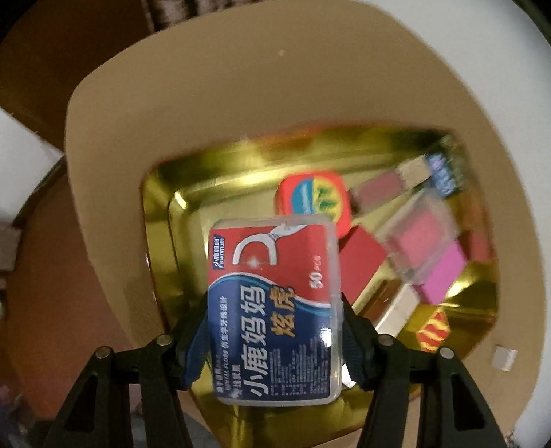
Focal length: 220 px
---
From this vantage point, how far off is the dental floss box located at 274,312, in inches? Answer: approx. 3.7 in
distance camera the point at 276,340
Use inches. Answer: approx. 3.5 in
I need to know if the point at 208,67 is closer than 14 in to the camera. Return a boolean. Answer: true
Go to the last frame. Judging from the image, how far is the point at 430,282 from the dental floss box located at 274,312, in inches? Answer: approx. 5.3 in
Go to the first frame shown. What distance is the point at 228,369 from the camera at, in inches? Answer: approx. 3.3 in
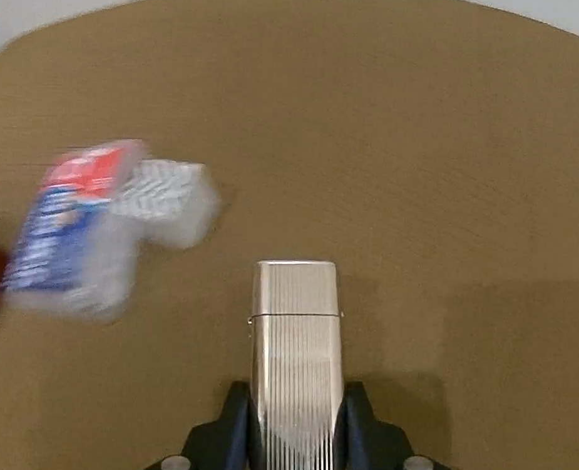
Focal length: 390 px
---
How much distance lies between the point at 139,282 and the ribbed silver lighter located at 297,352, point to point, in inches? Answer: approx. 4.1 in
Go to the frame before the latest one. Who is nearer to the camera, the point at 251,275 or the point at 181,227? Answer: the point at 251,275
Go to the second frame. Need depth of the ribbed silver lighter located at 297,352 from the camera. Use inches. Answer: approx. 4.4 in
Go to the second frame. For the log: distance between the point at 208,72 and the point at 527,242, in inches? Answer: approx. 9.0 in
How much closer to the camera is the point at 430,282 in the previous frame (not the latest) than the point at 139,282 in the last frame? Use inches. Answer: 1.5 in
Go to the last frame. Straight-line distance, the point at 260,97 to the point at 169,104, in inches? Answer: approx. 2.6 in
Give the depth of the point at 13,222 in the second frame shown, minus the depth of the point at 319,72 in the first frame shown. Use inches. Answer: 1.5 in
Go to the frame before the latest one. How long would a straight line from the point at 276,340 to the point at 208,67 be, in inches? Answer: approx. 9.7 in
